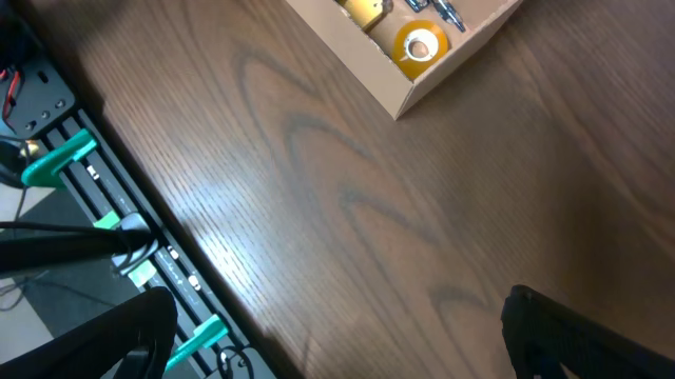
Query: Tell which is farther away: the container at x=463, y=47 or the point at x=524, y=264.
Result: the point at x=524, y=264
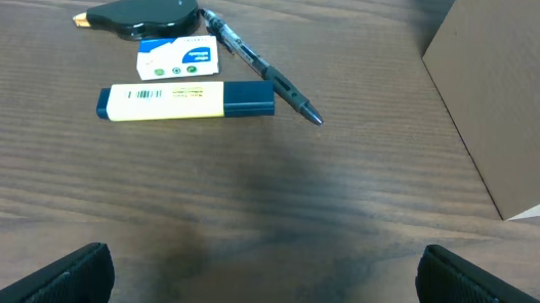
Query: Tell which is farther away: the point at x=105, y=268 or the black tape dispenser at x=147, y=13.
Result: the black tape dispenser at x=147, y=13
